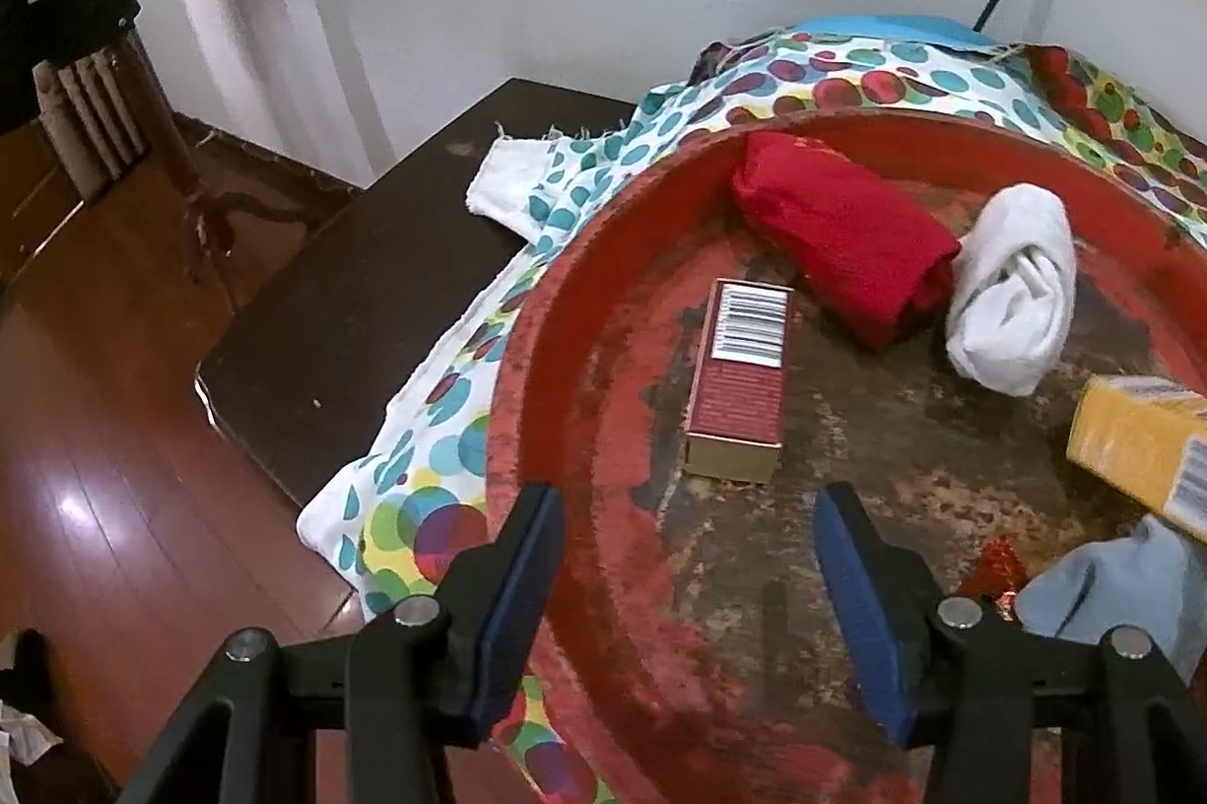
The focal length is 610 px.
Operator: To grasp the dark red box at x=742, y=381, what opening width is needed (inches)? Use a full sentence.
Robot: The real width of the dark red box at x=742, y=381 is roughly 1.1in.
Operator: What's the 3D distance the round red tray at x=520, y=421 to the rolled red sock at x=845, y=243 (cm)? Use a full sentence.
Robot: Measured point to point, the round red tray at x=520, y=421 and the rolled red sock at x=845, y=243 are 12.4cm apart.
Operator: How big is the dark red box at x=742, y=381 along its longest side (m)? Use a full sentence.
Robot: The longest measurement of the dark red box at x=742, y=381 is around 0.068m.
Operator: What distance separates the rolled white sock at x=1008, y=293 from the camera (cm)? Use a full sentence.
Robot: The camera sees the rolled white sock at x=1008, y=293 at a depth of 18.0cm.
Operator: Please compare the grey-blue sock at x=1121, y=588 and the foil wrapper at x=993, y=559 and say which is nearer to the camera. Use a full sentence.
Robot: Looking at the grey-blue sock at x=1121, y=588 and the foil wrapper at x=993, y=559, the camera sits closer to the grey-blue sock.
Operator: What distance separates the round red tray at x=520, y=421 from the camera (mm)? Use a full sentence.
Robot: From the viewpoint of this photo, the round red tray at x=520, y=421 is 165mm away.
